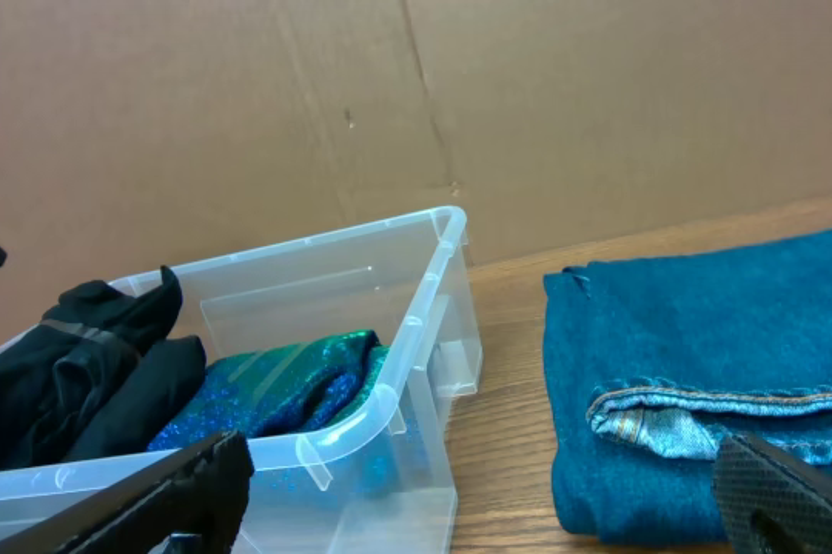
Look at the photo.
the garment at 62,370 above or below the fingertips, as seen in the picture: above
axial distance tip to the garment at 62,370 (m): 0.245
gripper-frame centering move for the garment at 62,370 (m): 0.327 to the left, 0.156 down
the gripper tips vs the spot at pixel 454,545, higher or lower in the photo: higher
